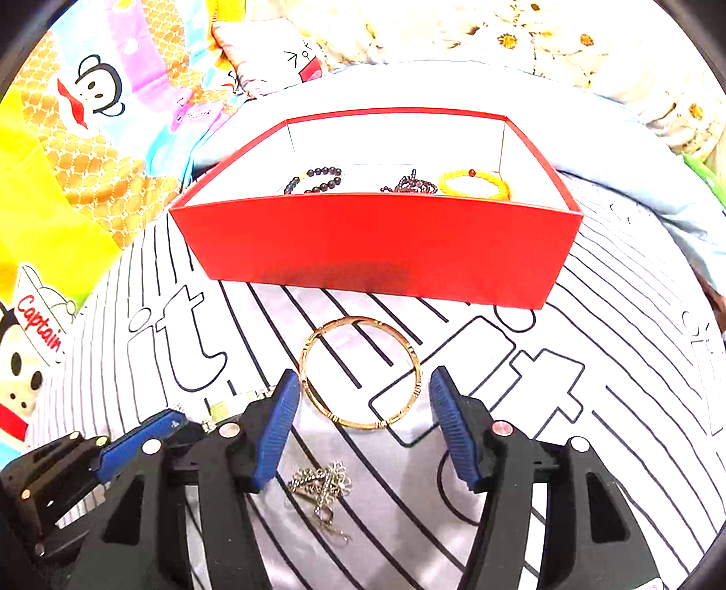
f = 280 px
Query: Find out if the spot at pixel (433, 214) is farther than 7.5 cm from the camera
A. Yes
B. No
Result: A
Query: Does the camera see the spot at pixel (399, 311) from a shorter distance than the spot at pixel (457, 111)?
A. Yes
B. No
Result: A
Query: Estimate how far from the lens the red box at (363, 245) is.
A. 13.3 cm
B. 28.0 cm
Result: A
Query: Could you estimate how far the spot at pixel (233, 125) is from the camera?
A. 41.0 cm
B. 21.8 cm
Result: A
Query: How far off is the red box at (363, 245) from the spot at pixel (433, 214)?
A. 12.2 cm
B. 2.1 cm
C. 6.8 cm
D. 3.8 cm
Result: D
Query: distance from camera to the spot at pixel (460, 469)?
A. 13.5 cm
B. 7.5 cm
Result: B
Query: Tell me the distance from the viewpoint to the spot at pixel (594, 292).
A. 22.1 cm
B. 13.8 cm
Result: B
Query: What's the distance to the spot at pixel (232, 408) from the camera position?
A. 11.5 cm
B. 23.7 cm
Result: A
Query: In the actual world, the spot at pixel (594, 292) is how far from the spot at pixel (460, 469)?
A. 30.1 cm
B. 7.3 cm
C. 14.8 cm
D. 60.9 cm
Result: C
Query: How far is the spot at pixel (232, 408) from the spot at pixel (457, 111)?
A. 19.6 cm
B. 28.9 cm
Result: B
